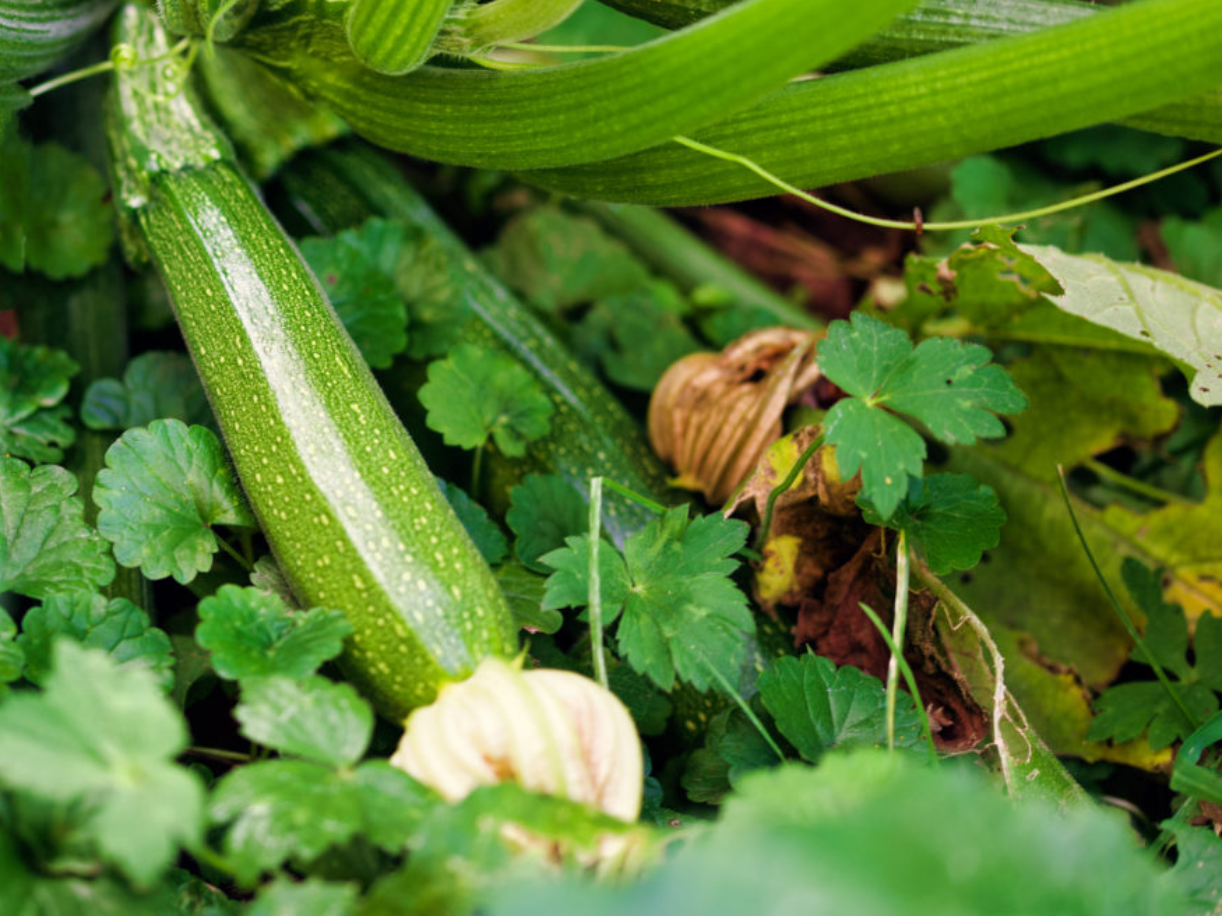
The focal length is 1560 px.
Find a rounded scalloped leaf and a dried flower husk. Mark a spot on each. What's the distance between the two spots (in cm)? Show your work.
Rounded scalloped leaf: at (168, 499), depth ~ 42.6 cm
Dried flower husk: at (528, 739), depth ~ 36.2 cm
Difference in the image plane ~ 11.9 cm
Depth difference = 42.6 - 36.2 = 6.4 cm
Distance = sqrt(difference in the image plane**2 + depth difference**2) = sqrt(11.9**2 + 6.4**2) = 13.5 cm
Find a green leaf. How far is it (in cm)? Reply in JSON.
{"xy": [881, 853], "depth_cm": 28.2}
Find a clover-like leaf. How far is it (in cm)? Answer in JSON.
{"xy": [312, 810], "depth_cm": 33.7}
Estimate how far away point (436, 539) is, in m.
0.42
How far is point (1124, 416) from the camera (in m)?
0.56
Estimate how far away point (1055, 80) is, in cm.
40.4
